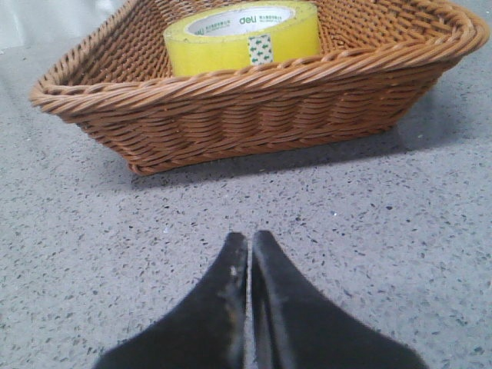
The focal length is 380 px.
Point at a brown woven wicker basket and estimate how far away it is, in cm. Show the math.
Location: (231, 116)
Endpoints: (34, 87), (430, 87)
Size in the image = 430 − 34 = 396 px
Actual size ≈ 21.7 cm
Distance = focal length × actual size ÷ size in the image = 380 × 21.7 ÷ 396 = 20.8 cm
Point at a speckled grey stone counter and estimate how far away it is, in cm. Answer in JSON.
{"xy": [369, 231], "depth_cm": 17.8}
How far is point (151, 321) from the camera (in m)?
0.156
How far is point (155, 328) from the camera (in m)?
0.063
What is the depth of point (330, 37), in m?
0.376
